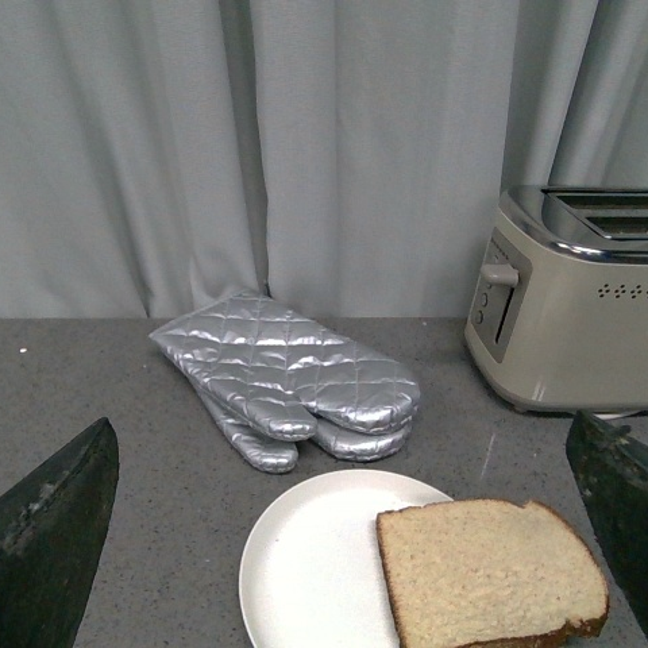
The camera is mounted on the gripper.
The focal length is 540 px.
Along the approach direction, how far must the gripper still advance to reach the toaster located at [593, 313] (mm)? 325 millimetres along the approach axis.
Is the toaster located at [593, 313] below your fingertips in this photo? No.
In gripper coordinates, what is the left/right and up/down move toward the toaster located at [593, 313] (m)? Move the gripper 0.254 metres right and 0.149 metres down.
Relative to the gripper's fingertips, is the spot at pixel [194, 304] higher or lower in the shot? In the shot, the spot at pixel [194, 304] appears higher than the gripper's fingertips.
